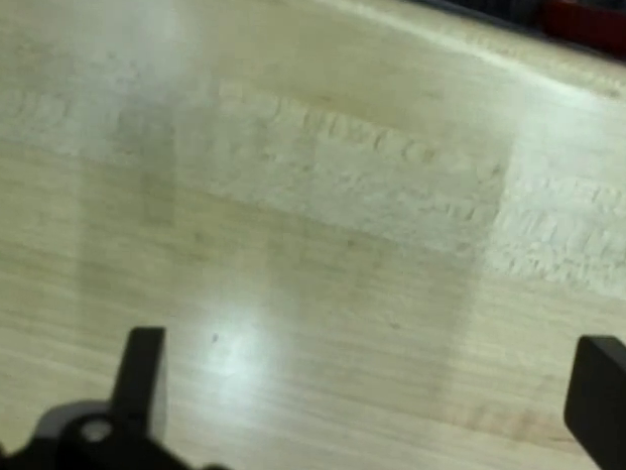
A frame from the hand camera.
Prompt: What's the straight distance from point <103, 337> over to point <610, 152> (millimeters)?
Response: 135

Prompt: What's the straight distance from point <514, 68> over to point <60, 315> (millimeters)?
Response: 127

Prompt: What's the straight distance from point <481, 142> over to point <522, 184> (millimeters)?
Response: 15

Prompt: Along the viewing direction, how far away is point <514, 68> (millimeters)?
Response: 176

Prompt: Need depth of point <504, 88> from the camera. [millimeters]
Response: 177

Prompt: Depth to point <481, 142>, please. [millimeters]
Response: 182

